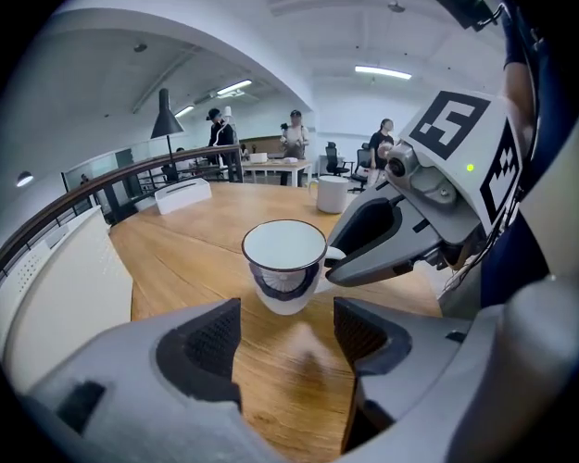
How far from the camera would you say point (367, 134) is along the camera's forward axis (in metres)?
3.318

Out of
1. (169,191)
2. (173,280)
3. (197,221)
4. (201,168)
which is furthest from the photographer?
(201,168)

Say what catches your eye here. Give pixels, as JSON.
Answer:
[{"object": "cup", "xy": [283, 265]}]

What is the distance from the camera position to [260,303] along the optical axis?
169 mm

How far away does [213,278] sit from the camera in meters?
0.198

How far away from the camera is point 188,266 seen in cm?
21.5

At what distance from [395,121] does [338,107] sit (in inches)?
66.81

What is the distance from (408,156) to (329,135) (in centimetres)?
477.7

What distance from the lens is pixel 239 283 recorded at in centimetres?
19.3

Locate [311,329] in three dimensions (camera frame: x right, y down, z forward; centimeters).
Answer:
(2.6, 11.5, 14.4)

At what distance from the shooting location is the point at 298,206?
43.3 centimetres

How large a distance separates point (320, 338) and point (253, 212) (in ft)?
1.130

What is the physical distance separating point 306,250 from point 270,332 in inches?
4.29

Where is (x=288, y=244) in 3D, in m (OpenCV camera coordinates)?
(-0.001, 0.013, 0.130)

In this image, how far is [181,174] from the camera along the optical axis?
2.184 metres

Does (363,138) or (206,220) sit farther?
(363,138)

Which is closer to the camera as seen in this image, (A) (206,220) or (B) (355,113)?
(A) (206,220)

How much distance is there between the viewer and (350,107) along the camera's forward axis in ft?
10.104
